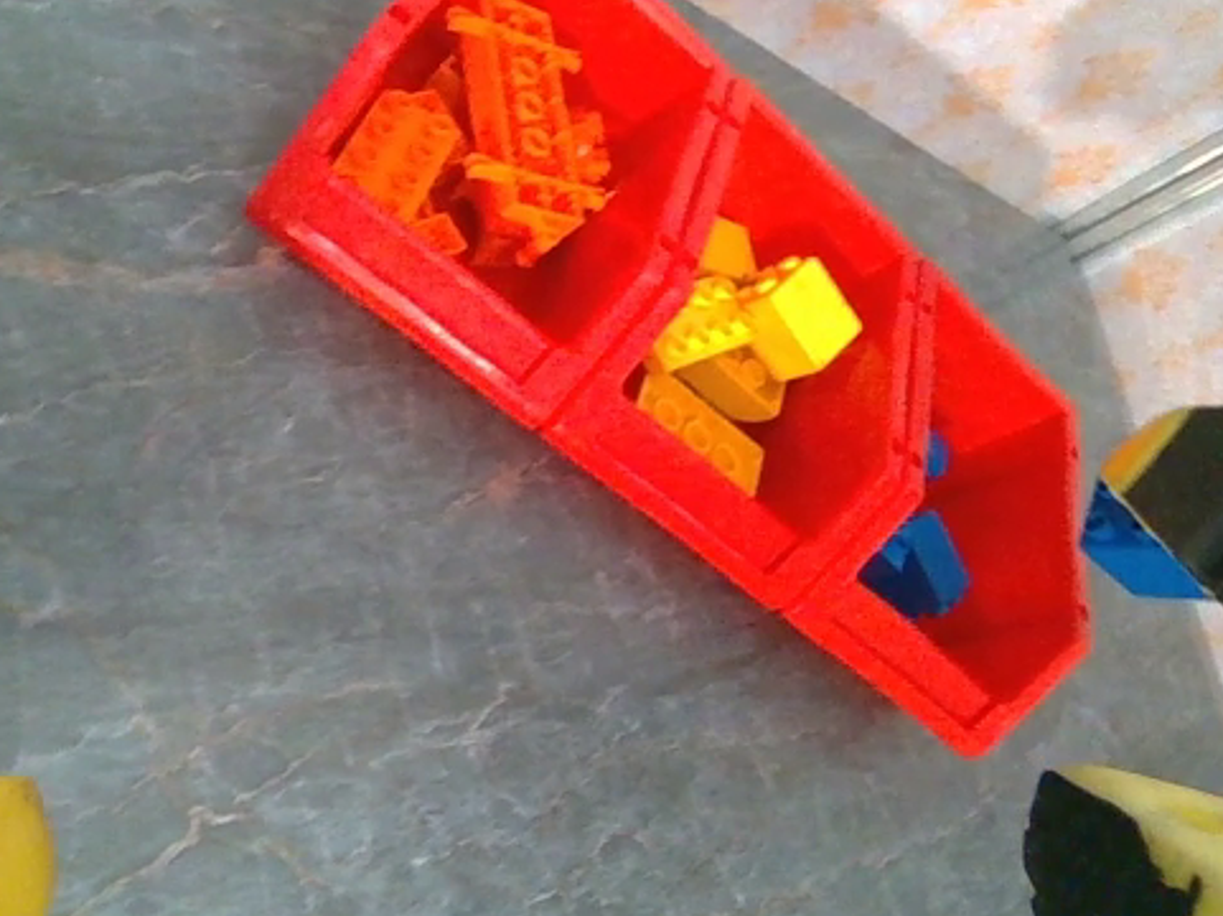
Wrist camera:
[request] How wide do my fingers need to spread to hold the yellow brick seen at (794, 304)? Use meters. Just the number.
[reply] 0.042
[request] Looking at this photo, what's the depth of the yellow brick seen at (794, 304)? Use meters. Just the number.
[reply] 0.411
